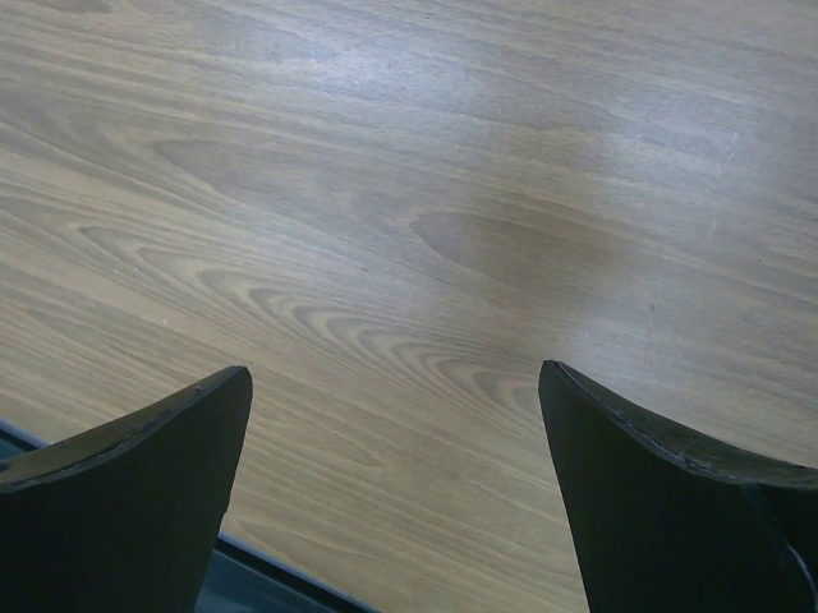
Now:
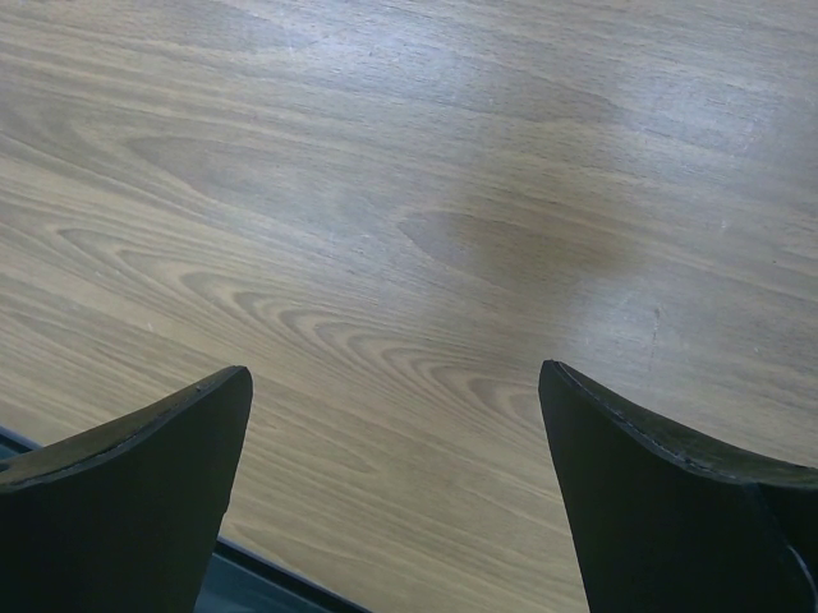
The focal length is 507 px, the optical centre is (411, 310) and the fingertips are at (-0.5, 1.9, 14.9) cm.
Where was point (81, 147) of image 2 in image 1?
[107, 149]
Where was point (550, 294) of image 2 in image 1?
[552, 290]
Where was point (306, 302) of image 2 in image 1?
[319, 298]
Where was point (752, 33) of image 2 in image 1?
[736, 53]
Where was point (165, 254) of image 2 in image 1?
[184, 252]
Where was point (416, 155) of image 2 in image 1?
[428, 159]
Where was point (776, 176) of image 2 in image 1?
[759, 182]
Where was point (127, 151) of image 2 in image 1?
[152, 153]
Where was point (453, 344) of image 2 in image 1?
[459, 338]
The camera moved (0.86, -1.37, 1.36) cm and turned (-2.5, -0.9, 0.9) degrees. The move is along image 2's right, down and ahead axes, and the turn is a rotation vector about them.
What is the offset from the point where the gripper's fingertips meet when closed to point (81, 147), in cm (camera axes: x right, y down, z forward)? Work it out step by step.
Same point in image 1: (107, 149)
Lens distortion: small
With the camera's turn undone = (107, 149) rotated by (2.5, 0.9, -0.9) degrees = (111, 131)
Disparity in x = 111 − 81 = 30 px
Pixels from centre = 111 − 411 = -300 px
Depth = (focal length × move right − pixels from centre × move ahead) / disparity = (507 × 0.86 − (-300) × 1.36) / 30 = (436.02 − (-408)) / 30 = 844.02 / 30 = 28.1 cm
Right of the camera ≈ -18.6 cm
Down from the camera ≈ -9.2 cm
From the fingertips = (right, down, depth) − fingertips = (-18.6, -9.2, 28.1) − (-0.5, 1.9, 14.9) = (-18.1, -11.1, 13.2) cm
Between the fingers? no
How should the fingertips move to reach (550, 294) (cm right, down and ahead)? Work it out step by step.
Same point in image 1: (552, 290)
Lens distortion: small
With the camera's turn undone = (552, 290) rotated by (2.5, 0.9, -0.9) degrees = (561, 265)
Disparity in y = 265 − 294 = -29 px
Pixels from centre = 265 − 310 = -45 px
Depth = (focal length × move down − pixels from centre × move ahead) / disparity = (507 × (-1.37) − (-45) × 1.36) / (-29) = (-694.59 − (-61.2)) / (-29) = -633.39 / (-29) = 21.8 cm
Right of the camera = (x − centre x) × depth / focal length = (550 − 411) × 21.8 / 507 = 6.0 cm
Down from the camera = (y − centre y) × depth / focal length = (294 − 310) × 21.8 / 507 = -0.7 cm
From the fingertips = (right, down, depth) − fingertips = (6.0, -0.7, 21.8) − (-0.5, 1.9, 14.9) = (6.5, -2.6, 6.9) cm
Between the fingers? no
